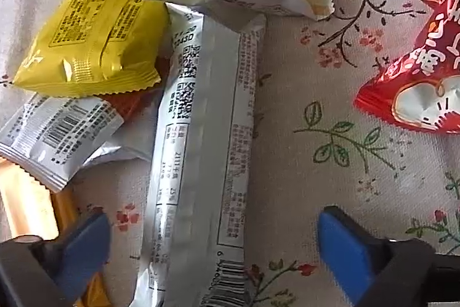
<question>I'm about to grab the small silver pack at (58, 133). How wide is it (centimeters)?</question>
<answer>~3.8 centimeters</answer>
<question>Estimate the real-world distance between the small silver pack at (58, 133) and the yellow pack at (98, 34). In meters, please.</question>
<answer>~0.040 meters</answer>
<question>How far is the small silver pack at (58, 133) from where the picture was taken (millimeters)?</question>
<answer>~167 millimeters</answer>
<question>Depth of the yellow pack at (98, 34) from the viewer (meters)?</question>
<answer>~0.170 meters</answer>
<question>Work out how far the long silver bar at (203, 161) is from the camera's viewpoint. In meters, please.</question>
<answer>~0.153 meters</answer>
